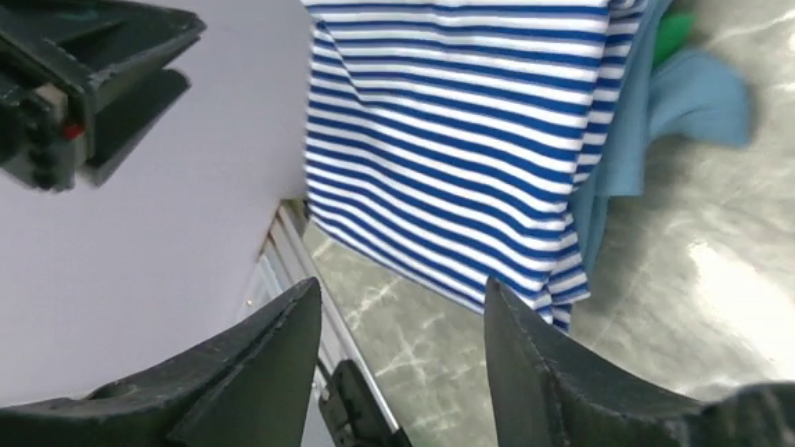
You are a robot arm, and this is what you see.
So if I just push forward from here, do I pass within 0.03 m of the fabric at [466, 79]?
no
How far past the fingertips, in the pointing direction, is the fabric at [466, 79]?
0.147 m from the fingertips.
